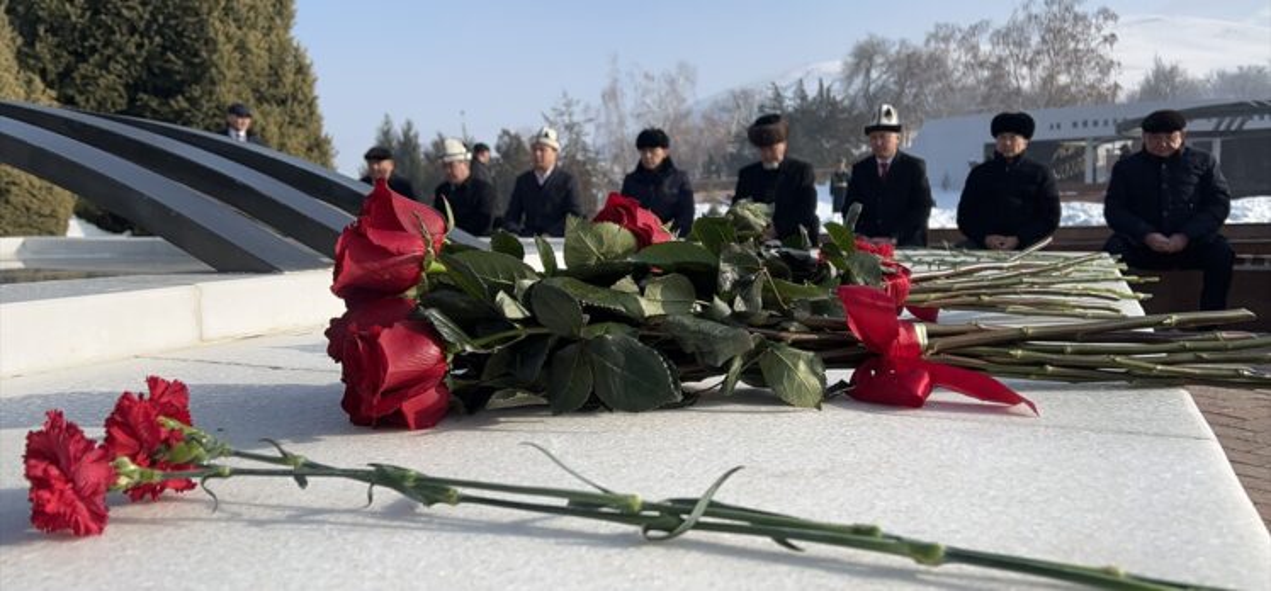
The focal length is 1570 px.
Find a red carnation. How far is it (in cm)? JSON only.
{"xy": [67, 478], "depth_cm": 74.1}
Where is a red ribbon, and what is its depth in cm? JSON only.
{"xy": [906, 359], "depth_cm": 89.8}
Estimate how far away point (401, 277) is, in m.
0.859
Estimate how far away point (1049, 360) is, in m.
0.922
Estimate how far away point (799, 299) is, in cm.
90.3
